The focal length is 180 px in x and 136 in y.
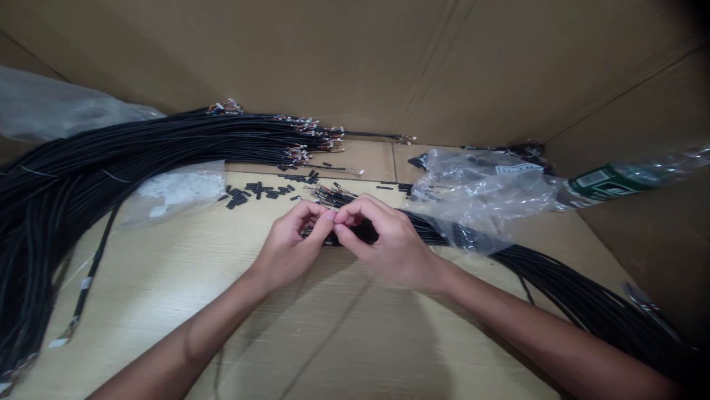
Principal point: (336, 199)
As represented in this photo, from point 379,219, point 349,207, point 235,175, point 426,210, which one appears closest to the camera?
point 379,219

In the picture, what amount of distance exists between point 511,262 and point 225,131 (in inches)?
23.23

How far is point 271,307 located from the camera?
24.4cm

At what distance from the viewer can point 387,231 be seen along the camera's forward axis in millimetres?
175

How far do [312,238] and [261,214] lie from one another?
0.577ft

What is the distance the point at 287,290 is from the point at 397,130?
0.482 m

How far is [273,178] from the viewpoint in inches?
15.04

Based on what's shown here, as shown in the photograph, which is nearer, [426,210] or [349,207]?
[349,207]

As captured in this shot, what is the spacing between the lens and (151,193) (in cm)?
35.6

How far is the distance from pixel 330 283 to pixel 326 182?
245 millimetres

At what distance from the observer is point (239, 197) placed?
349 millimetres

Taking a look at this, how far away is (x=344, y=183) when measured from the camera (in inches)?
14.96

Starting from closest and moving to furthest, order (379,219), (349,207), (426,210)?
(379,219) → (349,207) → (426,210)

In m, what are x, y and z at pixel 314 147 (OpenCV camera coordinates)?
(-0.052, -0.163, 0.416)

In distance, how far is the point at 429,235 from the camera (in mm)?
299

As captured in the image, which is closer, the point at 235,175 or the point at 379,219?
the point at 379,219

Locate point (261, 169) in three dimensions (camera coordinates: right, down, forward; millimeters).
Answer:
(-168, -88, 391)

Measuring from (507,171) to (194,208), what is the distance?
1.816 feet

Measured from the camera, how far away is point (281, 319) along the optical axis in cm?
23.5

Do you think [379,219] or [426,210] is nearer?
[379,219]

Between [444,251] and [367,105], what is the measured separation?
401 millimetres

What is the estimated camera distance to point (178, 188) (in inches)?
13.97

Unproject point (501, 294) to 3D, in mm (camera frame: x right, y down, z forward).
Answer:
(172, 131, 183)
